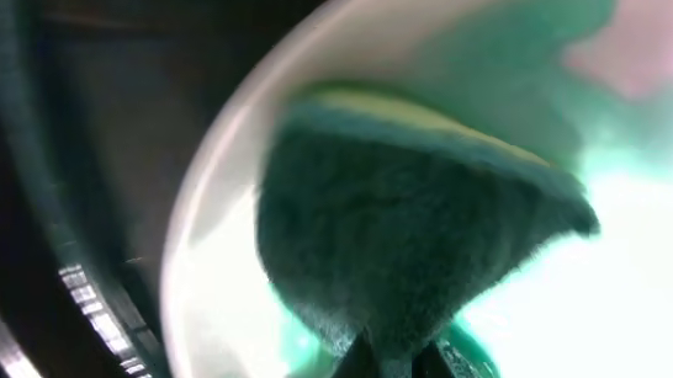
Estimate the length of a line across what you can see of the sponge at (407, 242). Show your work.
True span ~ 4.9 cm
Edges: (367, 333), (461, 124)
Span in pixels = sqrt((461 - 367)**2 + (333 - 124)**2) = 229 px
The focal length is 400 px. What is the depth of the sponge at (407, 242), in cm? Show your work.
Distance from the camera = focal length * true span / span in pixels = 400 * 4.9 / 229 = 8.6 cm
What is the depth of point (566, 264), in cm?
10.1
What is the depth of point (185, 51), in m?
0.087
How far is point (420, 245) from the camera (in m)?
0.082
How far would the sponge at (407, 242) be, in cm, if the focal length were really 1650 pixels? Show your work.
Distance from the camera = focal length * true span / span in pixels = 1650 * 4.9 / 229 = 35.3 cm
